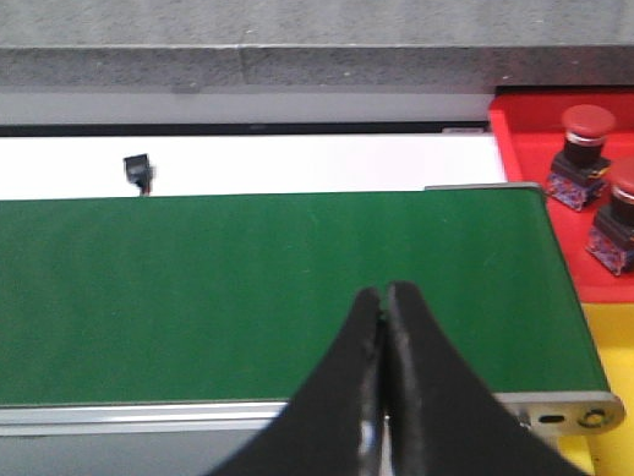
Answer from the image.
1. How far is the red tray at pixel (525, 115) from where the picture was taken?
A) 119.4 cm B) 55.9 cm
B
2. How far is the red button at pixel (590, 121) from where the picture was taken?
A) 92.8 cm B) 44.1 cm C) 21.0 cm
B
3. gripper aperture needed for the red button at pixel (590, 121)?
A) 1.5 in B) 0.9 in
A
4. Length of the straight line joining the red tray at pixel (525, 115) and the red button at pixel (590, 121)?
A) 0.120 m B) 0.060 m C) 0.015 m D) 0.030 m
A
